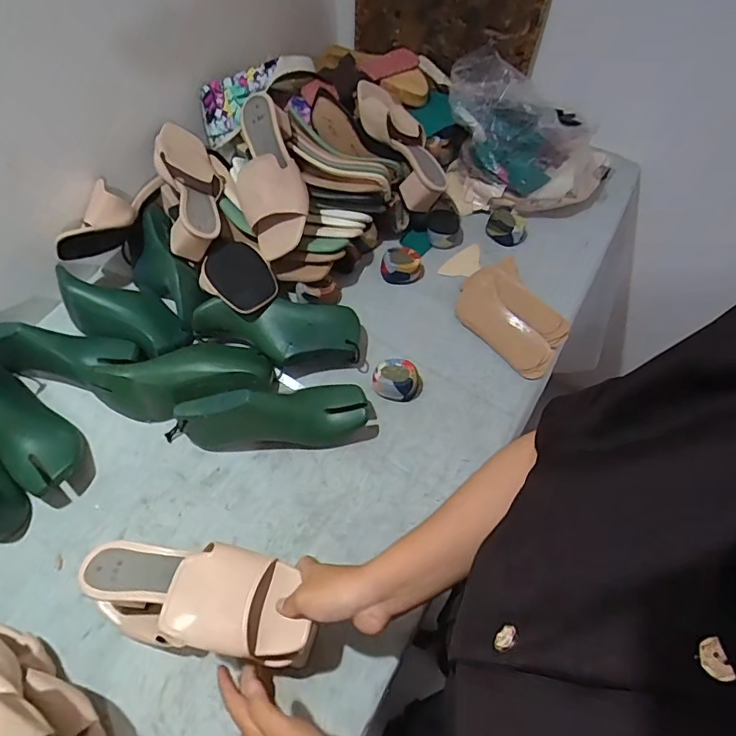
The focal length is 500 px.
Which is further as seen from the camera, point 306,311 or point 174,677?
point 306,311

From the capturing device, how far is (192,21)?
28.37 inches

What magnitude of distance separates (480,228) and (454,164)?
0.16 m

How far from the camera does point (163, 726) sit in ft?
1.62

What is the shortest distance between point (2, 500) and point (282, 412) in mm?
328

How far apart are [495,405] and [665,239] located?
0.54m

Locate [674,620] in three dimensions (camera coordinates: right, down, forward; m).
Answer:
(0.123, 0.101, 0.199)

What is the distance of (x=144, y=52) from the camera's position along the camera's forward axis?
2.631 feet

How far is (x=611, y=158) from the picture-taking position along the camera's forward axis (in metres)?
0.85

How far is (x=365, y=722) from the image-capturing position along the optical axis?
1.610ft

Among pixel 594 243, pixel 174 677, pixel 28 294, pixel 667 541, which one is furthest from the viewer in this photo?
pixel 594 243

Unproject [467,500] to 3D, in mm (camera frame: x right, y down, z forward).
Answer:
(83, 111, 416)

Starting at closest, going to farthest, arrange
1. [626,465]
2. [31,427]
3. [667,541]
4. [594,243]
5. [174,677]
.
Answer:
[667,541] → [626,465] → [174,677] → [31,427] → [594,243]

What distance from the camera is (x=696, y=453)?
0.781 ft

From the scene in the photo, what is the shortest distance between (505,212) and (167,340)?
547 mm

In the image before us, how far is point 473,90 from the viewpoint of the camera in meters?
0.78

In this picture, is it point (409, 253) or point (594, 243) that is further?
point (594, 243)

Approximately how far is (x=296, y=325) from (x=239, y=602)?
34.0 cm

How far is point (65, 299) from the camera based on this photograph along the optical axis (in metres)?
0.71

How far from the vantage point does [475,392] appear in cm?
68.1

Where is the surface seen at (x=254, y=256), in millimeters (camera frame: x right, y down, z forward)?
(-160, -157, 700)

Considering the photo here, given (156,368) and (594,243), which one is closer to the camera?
(156,368)

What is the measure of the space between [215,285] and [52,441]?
0.28 metres
